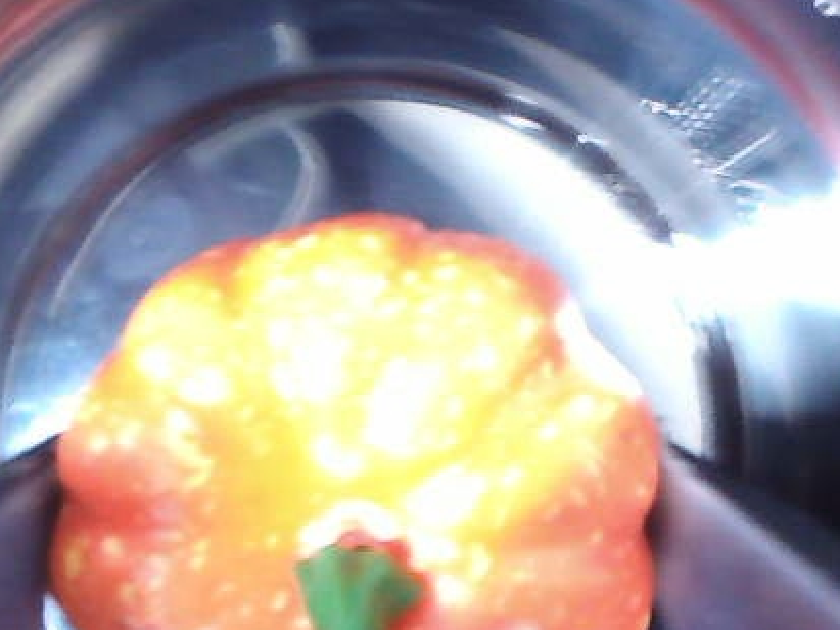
Wrist-cam up/down from the gripper axis toward the orange pumpkin near (x=364, y=383) ... Up
the orange pumpkin near (x=364, y=383) camera depth ... 10 centimetres
